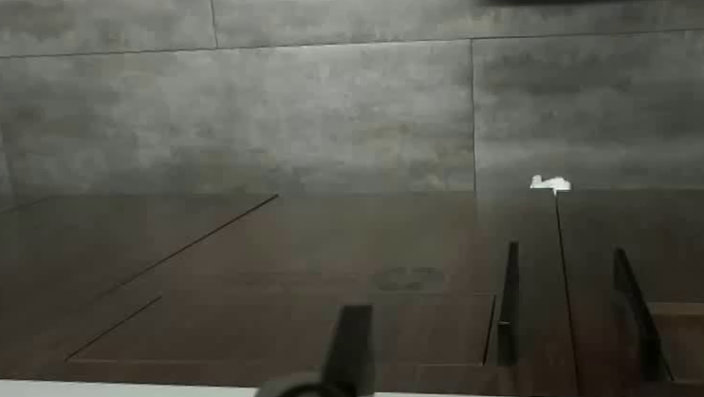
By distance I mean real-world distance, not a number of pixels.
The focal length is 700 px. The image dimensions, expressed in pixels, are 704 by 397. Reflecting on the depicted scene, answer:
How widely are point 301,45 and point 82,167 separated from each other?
509 millimetres

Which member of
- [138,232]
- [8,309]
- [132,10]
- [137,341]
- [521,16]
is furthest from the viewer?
[132,10]

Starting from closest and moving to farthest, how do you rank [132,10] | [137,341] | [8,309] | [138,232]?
[137,341], [8,309], [138,232], [132,10]

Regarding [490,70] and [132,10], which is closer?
[490,70]

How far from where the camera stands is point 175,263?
0.85m

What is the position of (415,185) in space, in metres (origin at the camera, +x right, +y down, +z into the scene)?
(0.116, -0.023, 1.263)

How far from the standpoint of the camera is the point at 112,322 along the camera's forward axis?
0.67 meters

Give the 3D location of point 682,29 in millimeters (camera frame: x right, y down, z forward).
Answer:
(537, -275, 1097)

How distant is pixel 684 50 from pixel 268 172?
759 millimetres

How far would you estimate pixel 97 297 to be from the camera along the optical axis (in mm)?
747

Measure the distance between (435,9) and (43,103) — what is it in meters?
0.78

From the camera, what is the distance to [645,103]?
113.4 cm

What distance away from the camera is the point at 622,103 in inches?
45.01

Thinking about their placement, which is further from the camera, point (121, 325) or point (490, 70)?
point (490, 70)

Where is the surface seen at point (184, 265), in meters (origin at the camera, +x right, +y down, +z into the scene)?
(-0.194, 0.079, 0.839)

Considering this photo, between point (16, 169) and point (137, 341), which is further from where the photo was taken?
point (16, 169)

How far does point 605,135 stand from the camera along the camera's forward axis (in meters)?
1.16

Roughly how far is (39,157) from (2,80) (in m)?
0.16

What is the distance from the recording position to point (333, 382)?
4.84 inches

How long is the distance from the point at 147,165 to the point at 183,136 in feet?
0.32

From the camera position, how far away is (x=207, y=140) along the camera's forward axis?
1.35m

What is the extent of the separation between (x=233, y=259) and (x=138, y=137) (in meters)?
0.63

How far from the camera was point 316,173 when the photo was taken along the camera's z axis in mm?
1307
